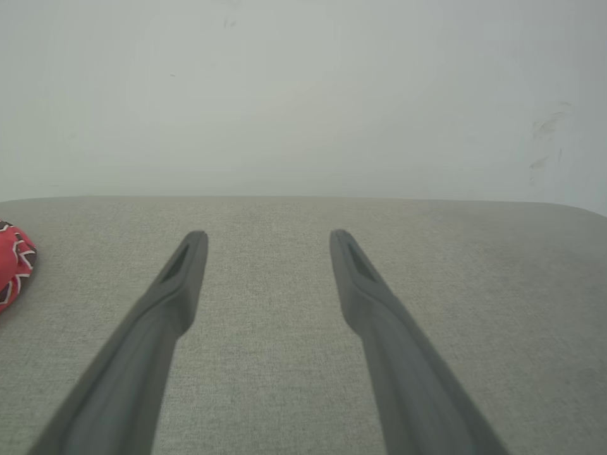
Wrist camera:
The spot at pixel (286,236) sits 37.3 centimeters from the camera.
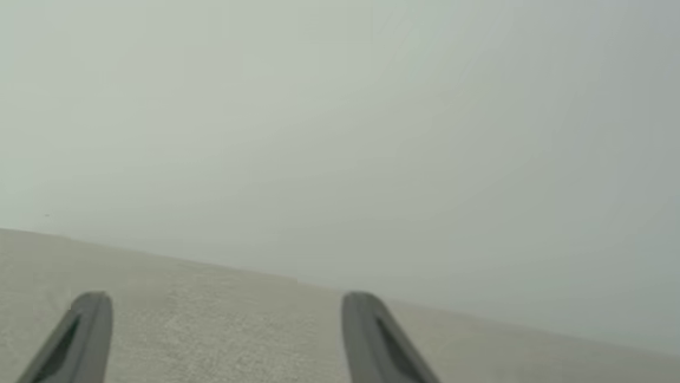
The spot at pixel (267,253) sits 70.7 centimeters from the camera.
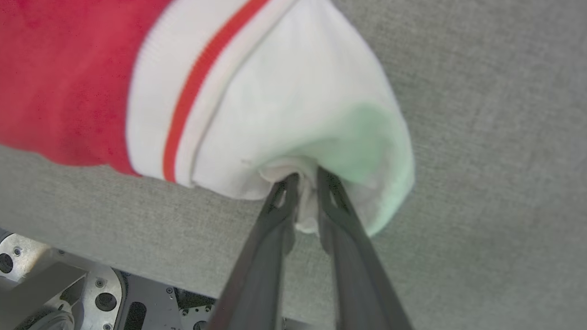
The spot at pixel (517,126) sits 10.6 centimeters from the camera.
